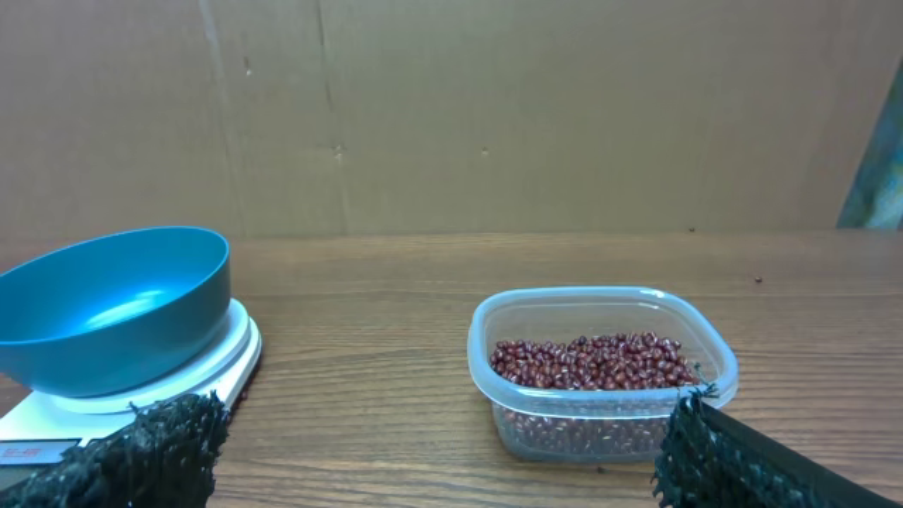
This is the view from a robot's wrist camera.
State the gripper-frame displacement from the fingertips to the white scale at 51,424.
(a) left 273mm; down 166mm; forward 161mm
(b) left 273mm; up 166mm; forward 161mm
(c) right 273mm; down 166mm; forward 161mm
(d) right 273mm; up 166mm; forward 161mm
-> a
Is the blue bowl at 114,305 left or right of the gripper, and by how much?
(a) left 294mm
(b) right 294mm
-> a
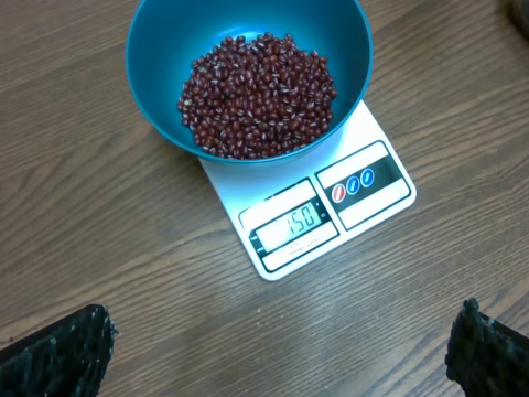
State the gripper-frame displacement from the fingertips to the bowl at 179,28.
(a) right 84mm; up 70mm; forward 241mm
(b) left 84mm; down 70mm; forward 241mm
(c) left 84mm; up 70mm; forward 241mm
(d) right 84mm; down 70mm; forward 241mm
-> c
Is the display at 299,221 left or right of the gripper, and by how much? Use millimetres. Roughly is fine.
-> right 11mm
